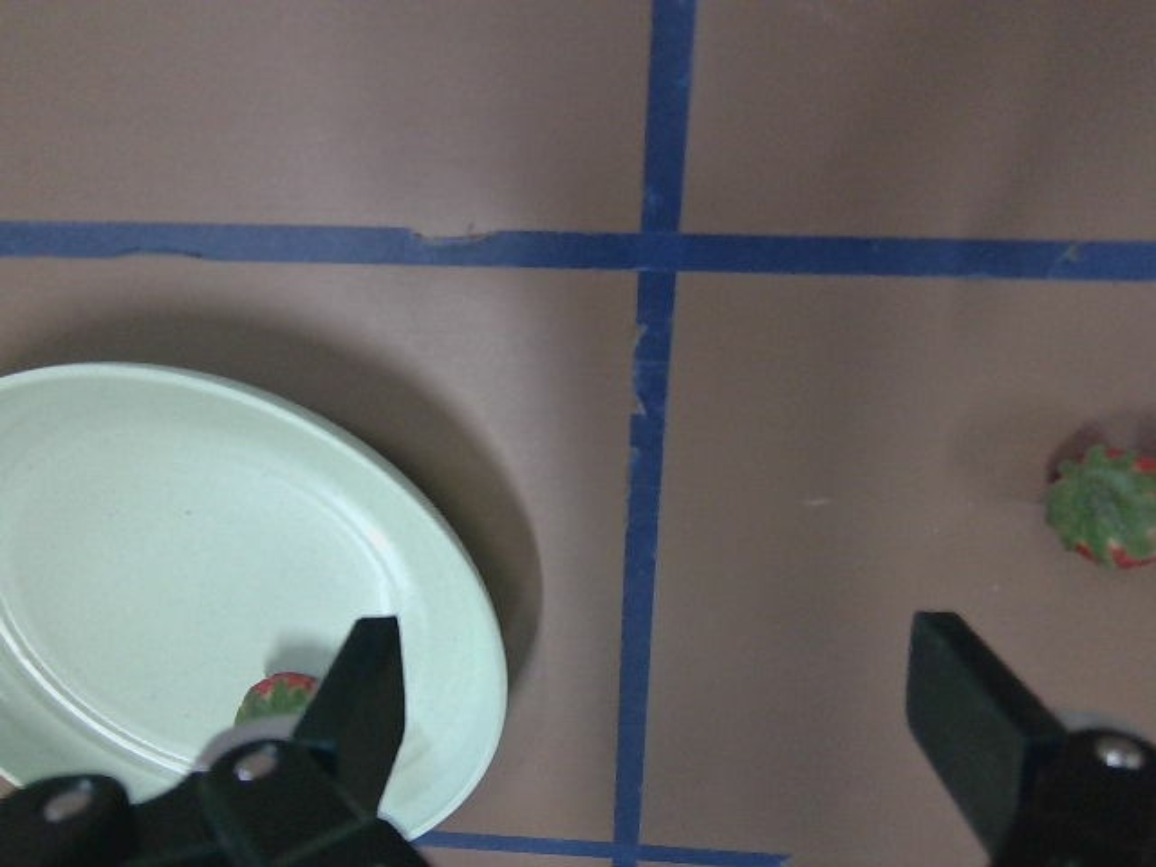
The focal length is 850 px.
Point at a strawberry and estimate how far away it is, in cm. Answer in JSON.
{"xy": [1102, 497], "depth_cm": 21.2}
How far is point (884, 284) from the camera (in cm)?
21.3
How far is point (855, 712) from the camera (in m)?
0.283
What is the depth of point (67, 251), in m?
0.226
